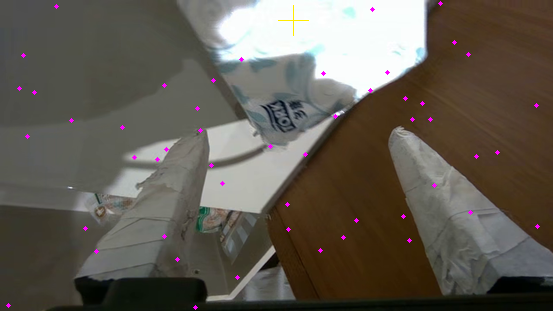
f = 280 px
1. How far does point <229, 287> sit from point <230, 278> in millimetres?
15
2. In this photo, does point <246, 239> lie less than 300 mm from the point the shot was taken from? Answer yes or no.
no
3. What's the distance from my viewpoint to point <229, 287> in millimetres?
454
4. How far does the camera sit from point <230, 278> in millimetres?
453
